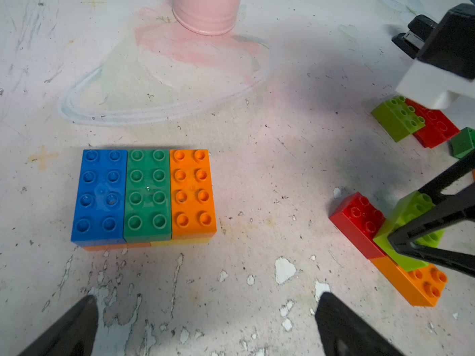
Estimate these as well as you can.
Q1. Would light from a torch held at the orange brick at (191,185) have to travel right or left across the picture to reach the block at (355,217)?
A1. right

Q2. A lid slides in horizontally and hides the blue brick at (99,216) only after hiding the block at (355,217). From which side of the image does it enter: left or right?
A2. right

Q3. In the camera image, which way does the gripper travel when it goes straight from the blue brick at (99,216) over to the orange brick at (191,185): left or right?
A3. right

